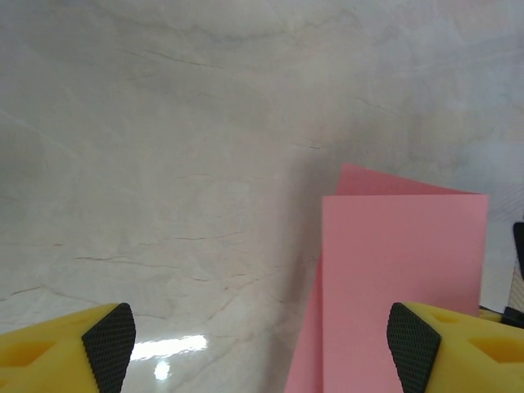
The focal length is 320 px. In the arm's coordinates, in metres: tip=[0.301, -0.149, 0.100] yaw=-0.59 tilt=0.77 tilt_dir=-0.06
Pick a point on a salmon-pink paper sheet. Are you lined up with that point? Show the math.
Salmon-pink paper sheet: pixel (403, 239)
Spot straight below the gripper: (148, 258)
Offset right in the picture ~ 0.125 m
Offset up in the picture ~ 0.001 m
Picture right, in the arm's axes = (cos(yaw), sin(yaw)) = (cos(-0.59), sin(-0.59)) = (0.831, -0.556)
Picture up, in the arm's axes = (-sin(yaw), cos(yaw)) = (0.556, 0.831)
Move = offset right * picture right + offset up * picture up = 0.125 * (0.831, -0.556) + 0.001 * (0.556, 0.831) = (0.104, -0.069) m
Goal = tip + move = (0.301, -0.149) + (0.104, -0.069) = (0.405, -0.218) m
Length of the move = sqrt(0.104**2 + (-0.069)**2) = 0.125 m
Lined up (within 0.02 m)? 0.125 >= 0.02, so no
